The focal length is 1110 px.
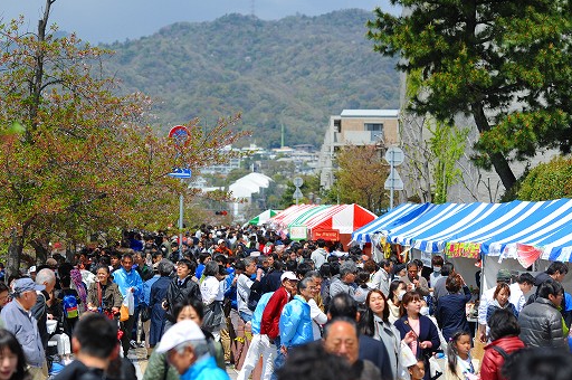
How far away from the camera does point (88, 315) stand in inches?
238

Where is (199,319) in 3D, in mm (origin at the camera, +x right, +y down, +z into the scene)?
(-632, 941, 8095)

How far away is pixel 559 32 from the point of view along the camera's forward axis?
27655 millimetres

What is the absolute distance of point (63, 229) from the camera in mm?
20633

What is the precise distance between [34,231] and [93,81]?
3067 mm

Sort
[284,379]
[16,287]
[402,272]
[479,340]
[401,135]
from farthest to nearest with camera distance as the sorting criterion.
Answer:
[401,135] > [402,272] > [479,340] > [16,287] > [284,379]

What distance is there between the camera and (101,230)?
78.5 ft

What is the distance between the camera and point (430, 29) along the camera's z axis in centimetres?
2893

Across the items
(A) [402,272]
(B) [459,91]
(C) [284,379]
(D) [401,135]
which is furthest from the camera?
(D) [401,135]

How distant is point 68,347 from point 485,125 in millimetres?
18878

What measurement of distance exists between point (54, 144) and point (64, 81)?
2.32 m

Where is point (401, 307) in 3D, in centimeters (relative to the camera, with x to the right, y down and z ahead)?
(122, 124, 1173)

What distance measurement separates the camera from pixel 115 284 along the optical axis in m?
16.3

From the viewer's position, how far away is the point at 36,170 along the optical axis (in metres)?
18.5

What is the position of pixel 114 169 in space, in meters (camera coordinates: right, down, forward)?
(-3.07, -0.37, 19.81)

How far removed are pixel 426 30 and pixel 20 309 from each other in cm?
2047

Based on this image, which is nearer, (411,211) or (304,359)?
(304,359)

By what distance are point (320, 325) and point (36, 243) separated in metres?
11.9

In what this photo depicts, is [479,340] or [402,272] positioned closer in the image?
[479,340]

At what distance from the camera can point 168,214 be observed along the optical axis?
83.0 ft

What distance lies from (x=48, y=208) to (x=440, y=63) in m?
14.7

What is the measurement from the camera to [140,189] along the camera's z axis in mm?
20568
